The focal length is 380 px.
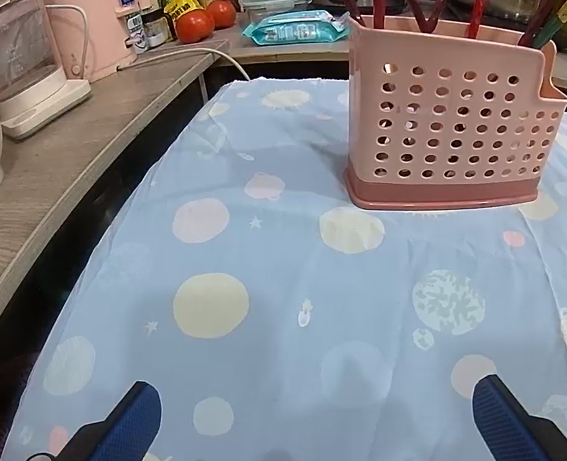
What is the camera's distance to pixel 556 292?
8.84 inches

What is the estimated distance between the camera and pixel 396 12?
0.803 meters

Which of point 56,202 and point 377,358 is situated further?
point 56,202

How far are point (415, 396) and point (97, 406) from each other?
194 millimetres

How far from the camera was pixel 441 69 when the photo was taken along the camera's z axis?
0.226 metres

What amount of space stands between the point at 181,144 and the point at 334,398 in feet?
1.065

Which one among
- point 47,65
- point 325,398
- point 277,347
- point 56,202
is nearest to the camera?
point 325,398

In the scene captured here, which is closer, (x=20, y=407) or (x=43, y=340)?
(x=20, y=407)

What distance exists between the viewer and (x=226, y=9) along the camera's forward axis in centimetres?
78.6

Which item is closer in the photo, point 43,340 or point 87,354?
point 87,354

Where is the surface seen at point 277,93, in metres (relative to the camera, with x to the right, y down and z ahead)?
(-0.010, -0.184, 0.493)

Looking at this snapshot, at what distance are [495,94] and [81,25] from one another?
0.598 meters

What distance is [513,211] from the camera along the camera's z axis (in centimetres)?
29.1

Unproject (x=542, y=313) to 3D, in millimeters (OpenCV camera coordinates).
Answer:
(177, 54, 214)

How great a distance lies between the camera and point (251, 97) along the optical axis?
492 mm

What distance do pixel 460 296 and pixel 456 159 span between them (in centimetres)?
11.0

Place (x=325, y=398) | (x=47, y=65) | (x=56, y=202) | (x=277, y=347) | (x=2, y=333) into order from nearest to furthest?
(x=325, y=398)
(x=277, y=347)
(x=2, y=333)
(x=56, y=202)
(x=47, y=65)

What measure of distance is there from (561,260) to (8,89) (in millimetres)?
755

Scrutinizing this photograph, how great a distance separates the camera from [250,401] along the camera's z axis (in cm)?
20.1

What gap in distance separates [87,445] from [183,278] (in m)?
0.210

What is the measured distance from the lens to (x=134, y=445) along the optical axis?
8.0 cm

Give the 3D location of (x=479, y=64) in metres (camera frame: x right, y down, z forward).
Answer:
(0.130, -0.117, 0.220)

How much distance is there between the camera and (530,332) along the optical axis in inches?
8.14
